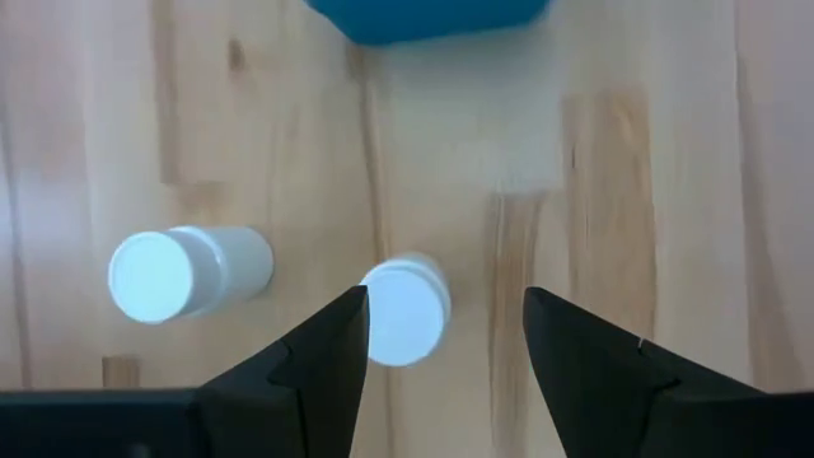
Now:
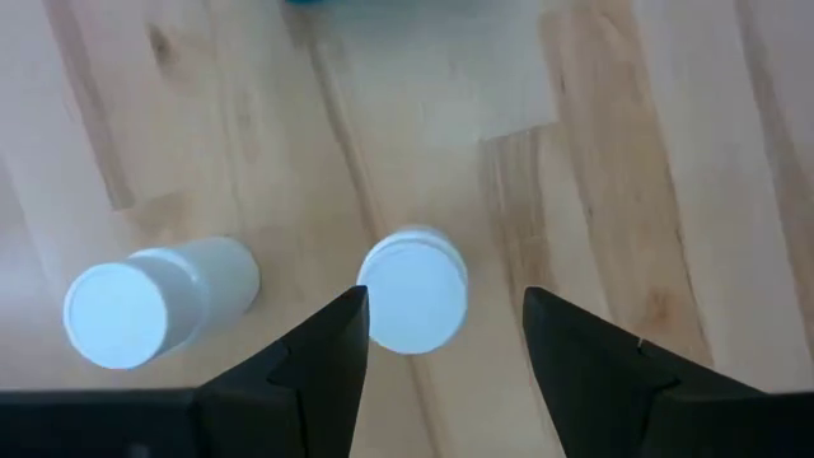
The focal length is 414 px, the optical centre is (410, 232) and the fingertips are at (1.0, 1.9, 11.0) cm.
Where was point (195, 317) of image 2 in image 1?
[212, 292]
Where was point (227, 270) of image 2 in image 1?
[246, 258]
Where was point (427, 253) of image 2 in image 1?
[419, 285]
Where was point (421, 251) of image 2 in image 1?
[414, 281]
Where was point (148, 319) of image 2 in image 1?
[174, 287]
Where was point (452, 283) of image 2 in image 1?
[433, 313]
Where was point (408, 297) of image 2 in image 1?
[395, 316]
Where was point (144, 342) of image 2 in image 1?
[168, 304]
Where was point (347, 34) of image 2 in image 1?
[395, 76]
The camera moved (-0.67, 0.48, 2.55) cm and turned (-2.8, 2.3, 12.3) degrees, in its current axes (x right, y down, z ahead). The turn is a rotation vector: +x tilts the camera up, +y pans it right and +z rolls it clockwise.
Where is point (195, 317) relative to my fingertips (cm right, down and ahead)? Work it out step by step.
In image 1: (212, 292)
Lens distortion: small
With the camera's turn undone = (212, 292) rotated by (2.8, -2.3, -12.3) degrees = (209, 316)
Disparity in x = 209 - 195 = 14 px
Pixels from centre = 209 - 410 = -201 px
Depth = (focal length * move right - pixels from centre * move ahead) / disparity = (414 * (-0.67) - (-201) * 2.55) / 14 = (-277.38 - (-512.55)) / 14 = 235.17 / 14 = 16.8 cm
Right of the camera = (x - centre x) * depth / focal length = (195 - 410) * 16.8 / 414 = -8.7 cm
Down from the camera = (y - centre y) * depth / focal length = (317 - 232) * 16.8 / 414 = 3.4 cm
Offset = (right, down, depth) - fingertips = (-8.7, 3.4, 16.8) - (1.0, 1.9, 11.0) = (-9.7, 1.5, 5.8) cm
Between the fingers? no
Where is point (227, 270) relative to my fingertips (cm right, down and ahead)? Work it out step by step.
In image 1: (246, 258)
Lens distortion: small
With the camera's turn undone = (246, 258) rotated by (2.8, -2.3, -12.3) degrees = (235, 275)
Disparity in x = 235 - 227 = 8 px, too small to triangulate
Estimated depth ≈ 19.0 cm
Right of the camera = (x - centre x) * depth / focal length = (227 - 410) * 19.0 / 414 = -8.4 cm
Down from the camera = (y - centre y) * depth / focal length = (270 - 232) * 19.0 / 414 = 1.7 cm
Offset = (right, down, depth) - fingertips = (-8.4, 1.7, 19.0) - (1.0, 1.9, 11.0) = (-9.4, -0.2, 8.0) cm
Between the fingers? no
